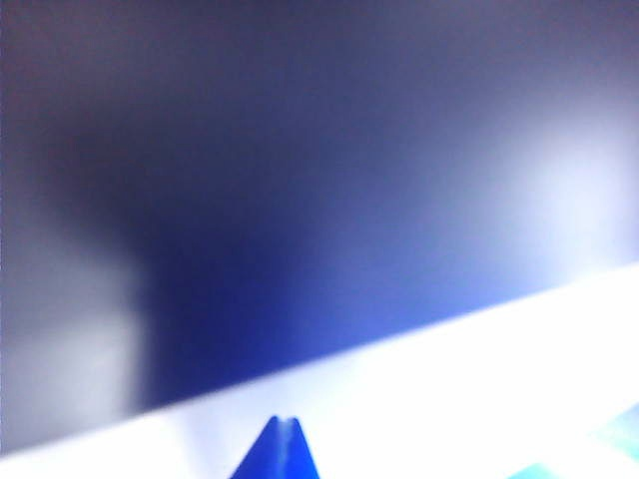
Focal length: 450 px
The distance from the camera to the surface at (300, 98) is 9.9 centimetres.
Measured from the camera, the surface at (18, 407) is 8.7 centimetres away.
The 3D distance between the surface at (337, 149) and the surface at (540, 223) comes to 5.3 centimetres.
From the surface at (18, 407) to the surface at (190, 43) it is 7.9 centimetres.
